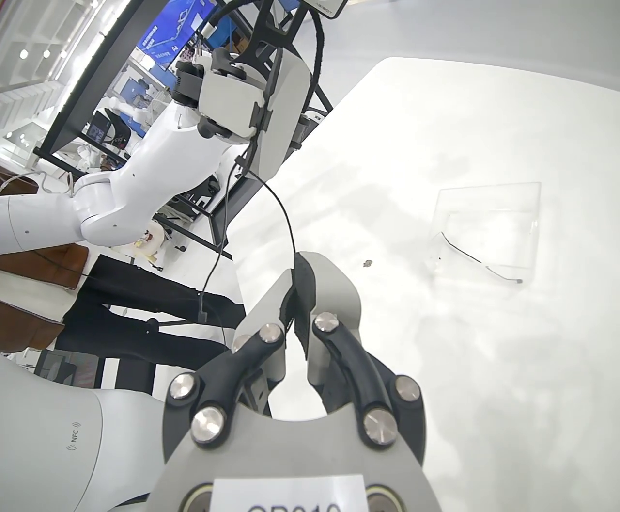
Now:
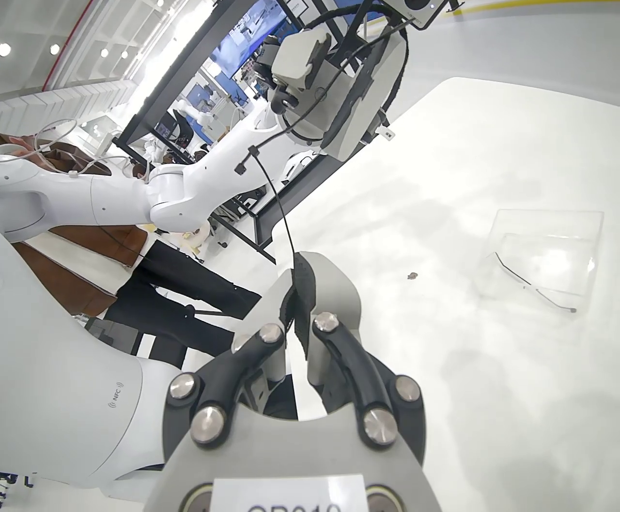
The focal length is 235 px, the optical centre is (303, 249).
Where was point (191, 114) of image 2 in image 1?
[125, 112]
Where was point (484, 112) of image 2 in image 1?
[421, 91]
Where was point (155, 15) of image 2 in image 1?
[77, 9]
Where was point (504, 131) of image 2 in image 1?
[441, 109]
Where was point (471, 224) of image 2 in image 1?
[417, 205]
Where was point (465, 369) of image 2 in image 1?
[423, 349]
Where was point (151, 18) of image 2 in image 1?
[73, 13]
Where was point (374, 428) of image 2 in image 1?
on the gripper
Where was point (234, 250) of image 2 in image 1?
[193, 253]
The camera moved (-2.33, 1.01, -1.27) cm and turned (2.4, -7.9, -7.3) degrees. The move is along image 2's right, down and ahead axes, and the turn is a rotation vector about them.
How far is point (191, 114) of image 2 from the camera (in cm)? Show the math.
Same point in image 1: (125, 112)
Lens distortion: too large to triangulate
Depth by eye ≈ 278.4 cm
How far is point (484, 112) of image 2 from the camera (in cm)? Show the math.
Same point in image 1: (421, 91)
Lens distortion: too large to triangulate
Depth by eye ≈ 40.6 cm
